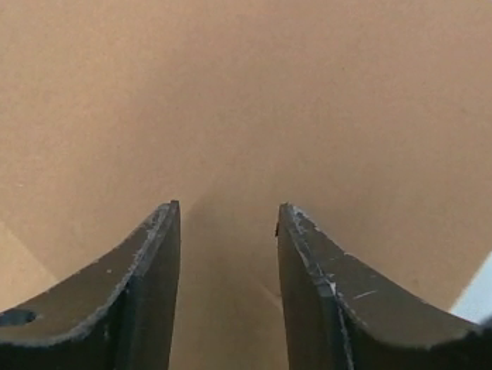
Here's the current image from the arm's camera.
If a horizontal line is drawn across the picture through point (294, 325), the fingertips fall above it.
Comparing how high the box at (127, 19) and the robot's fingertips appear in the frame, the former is higher.
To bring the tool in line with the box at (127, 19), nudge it left.
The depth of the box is 0.20 m.
